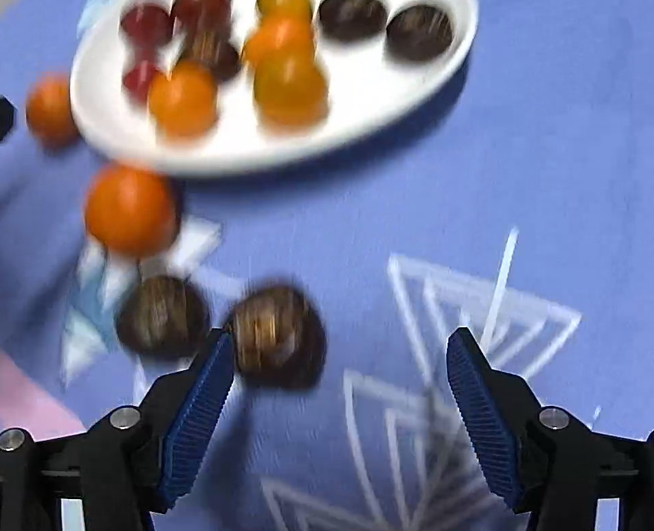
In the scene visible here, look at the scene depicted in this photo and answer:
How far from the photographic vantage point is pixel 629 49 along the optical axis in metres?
0.21

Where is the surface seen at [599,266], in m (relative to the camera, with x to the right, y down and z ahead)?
(0.122, 0.003, 0.160)

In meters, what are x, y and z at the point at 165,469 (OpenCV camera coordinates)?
(-0.031, 0.039, 0.069)

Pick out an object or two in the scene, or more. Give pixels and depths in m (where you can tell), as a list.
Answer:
- white plate [407,85]
- blue patterned cloth [611,174]: 0.176 m

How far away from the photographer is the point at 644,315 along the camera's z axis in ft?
0.49

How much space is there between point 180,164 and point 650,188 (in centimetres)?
23.3

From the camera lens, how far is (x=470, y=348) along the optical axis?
105mm

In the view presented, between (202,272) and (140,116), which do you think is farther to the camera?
(140,116)

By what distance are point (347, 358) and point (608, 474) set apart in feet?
0.36

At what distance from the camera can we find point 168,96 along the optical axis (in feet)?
0.60

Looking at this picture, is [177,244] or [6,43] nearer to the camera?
[177,244]

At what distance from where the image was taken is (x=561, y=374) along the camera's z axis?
14.7cm

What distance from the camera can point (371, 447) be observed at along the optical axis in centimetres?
14.7

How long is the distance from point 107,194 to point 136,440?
0.13 metres

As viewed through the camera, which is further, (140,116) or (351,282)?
(140,116)

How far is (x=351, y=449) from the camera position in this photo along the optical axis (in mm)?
148

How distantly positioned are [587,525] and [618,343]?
13.0 cm

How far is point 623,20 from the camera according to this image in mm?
218
